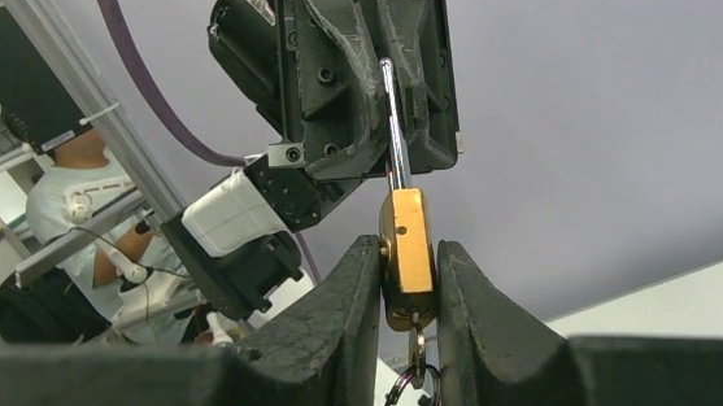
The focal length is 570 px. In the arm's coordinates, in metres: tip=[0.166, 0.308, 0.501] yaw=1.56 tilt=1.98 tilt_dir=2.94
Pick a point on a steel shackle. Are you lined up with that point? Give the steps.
Steel shackle: at (393, 130)
Spot straight below the gripper: below the image
Error right in the image ~ 0.009 m
Error up in the image ~ 0.009 m
Image right, in the arm's axes = (cos(yaw), sin(yaw)) = (cos(1.56), sin(1.56)) = (0.011, 1.000)
Image up, in the arm's axes = (-sin(yaw), cos(yaw)) = (-1.000, 0.011)
Move = error right * image right + error up * image up = 0.009 * (0.011, 1.000) + 0.009 * (-1.000, 0.011) = (-0.009, 0.009) m
Goal = tip + move = (0.166, 0.308) + (-0.009, 0.009) = (0.157, 0.317) m
Distance to move = sqrt((-0.009)**2 + 0.009**2) = 0.013 m
Lined up (within 0.02 m)? 0.013 < 0.02, so yes
